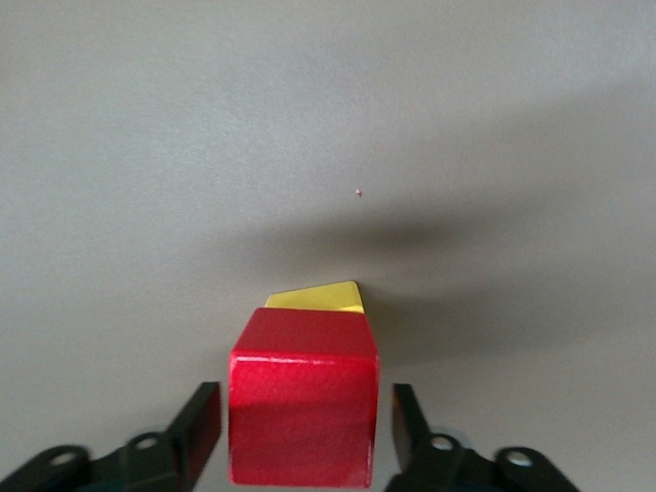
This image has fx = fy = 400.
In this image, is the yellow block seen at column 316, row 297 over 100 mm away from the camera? Yep.
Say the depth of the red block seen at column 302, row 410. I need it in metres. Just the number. 0.131
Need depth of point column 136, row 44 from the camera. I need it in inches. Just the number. 8.0
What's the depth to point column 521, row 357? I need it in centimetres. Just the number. 24.0
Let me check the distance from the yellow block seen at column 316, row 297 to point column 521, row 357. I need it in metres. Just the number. 0.133
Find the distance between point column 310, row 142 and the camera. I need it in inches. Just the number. 8.4
